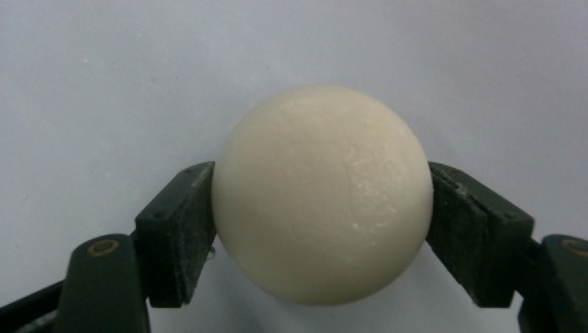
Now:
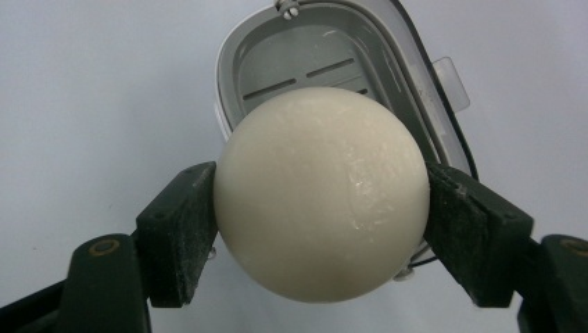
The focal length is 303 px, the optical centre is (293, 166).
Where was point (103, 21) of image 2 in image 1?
out of view
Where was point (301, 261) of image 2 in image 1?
moved
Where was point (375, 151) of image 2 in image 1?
moved
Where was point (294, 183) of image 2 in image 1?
moved
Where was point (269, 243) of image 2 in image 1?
moved
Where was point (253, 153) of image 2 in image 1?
moved
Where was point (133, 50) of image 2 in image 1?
out of view
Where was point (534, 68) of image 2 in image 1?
out of view
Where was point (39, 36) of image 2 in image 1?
out of view
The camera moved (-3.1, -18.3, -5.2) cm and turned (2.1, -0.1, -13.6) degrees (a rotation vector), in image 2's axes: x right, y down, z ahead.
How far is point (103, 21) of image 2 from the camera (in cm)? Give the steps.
In image 1: out of view, so can't triangulate
Estimated depth ≈ 18.3 cm
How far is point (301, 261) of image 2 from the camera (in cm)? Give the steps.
In image 1: it moved, so can't triangulate
Estimated depth ≈ 7.8 cm
